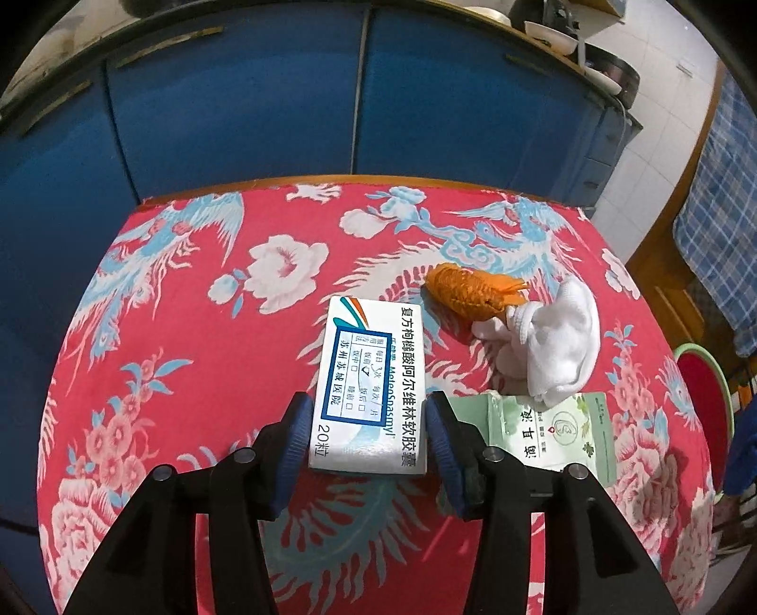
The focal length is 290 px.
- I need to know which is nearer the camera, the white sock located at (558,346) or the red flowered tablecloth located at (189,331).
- the white sock
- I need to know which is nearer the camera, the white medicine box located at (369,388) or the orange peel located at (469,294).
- the white medicine box
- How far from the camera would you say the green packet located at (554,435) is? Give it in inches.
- 4.4 in
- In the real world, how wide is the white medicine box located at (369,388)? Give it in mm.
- 46 mm
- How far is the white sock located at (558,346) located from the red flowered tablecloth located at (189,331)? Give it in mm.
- 196 mm
